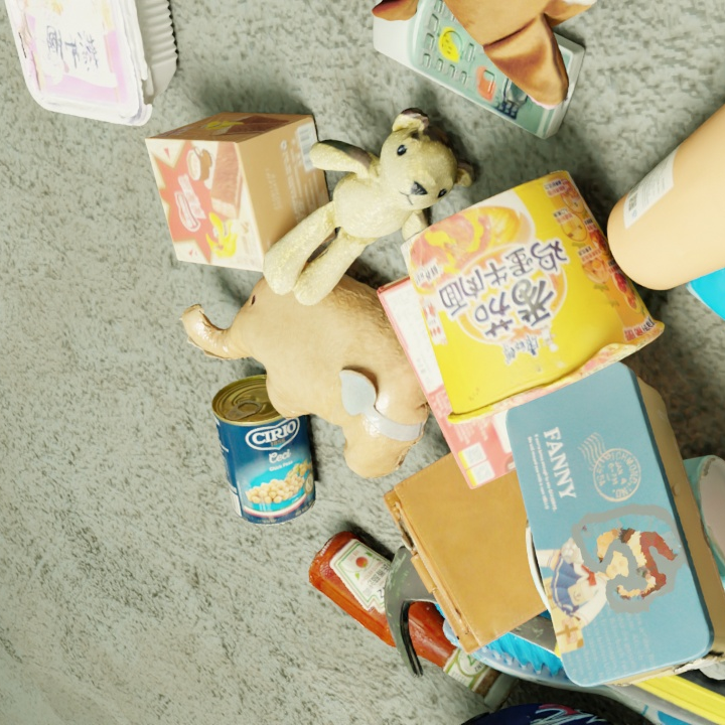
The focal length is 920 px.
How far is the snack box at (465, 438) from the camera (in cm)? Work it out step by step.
Endpoints: (404, 278), (499, 477)
Actual size ≈ 15.0 cm
Apparent size = √((499 − 404)² + (477 − 278)²) = 221 px
Distance = focal length × actual size ÷ apparent size = 920 × 15.0 ÷ 221 = 62.4 cm
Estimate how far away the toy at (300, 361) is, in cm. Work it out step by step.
Endpoints: (191, 305), (397, 468)
Actual size ≈ 19.9 cm
Apparent size = √((397 − 191)² + (468 − 305)²) = 263 px
Distance = focal length × actual size ÷ apparent size = 920 × 19.9 ÷ 263 = 69.6 cm
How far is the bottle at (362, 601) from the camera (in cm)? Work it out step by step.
Endpoints: (319, 549), (506, 697)
Actual size ≈ 20.9 cm
Apparent size = √((506 − 319)² + (697 − 549)²) = 238 px
Distance = focal length × actual size ÷ apparent size = 920 × 20.9 ÷ 238 = 80.8 cm
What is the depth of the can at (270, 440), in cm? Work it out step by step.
Endpoints: (252, 376), (283, 522)
Actual size ≈ 12.9 cm
Apparent size = √((283 − 252)² + (522 − 376)²) = 149 px
Distance = focal length × actual size ÷ apparent size = 920 × 12.9 ÷ 149 = 79.7 cm
